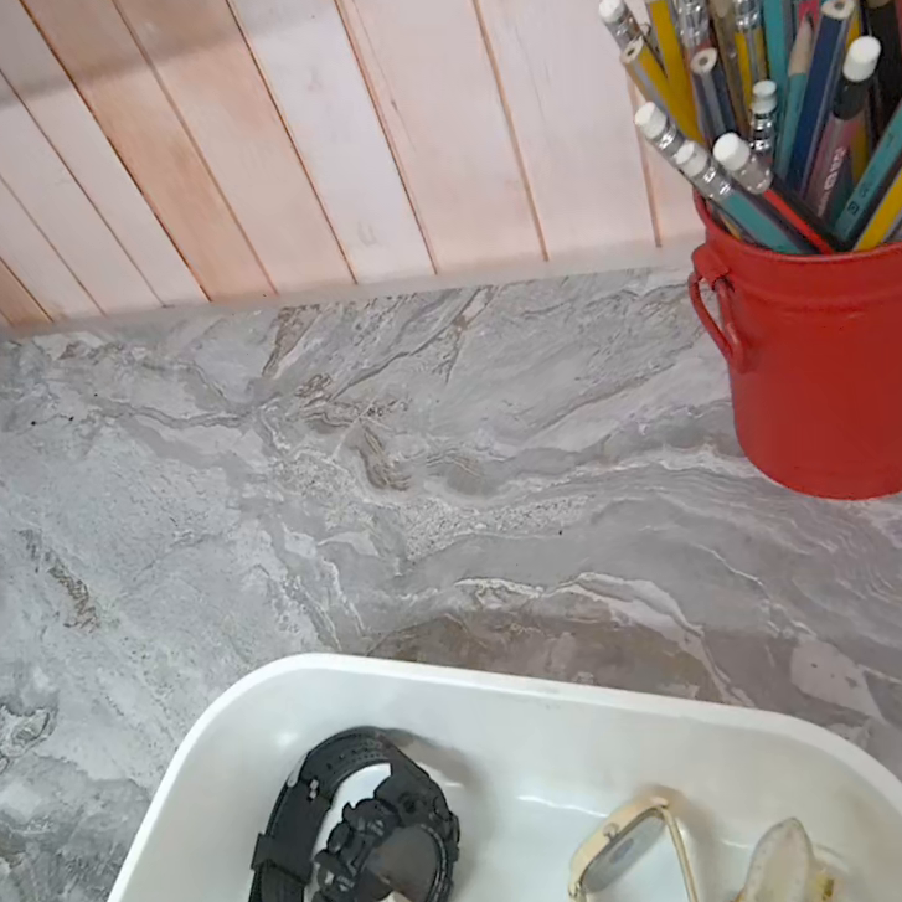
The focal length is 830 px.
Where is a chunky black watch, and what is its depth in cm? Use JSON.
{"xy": [391, 850], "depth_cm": 27.8}
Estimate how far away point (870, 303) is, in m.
0.26
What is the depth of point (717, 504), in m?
0.36
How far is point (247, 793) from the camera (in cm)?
32.0
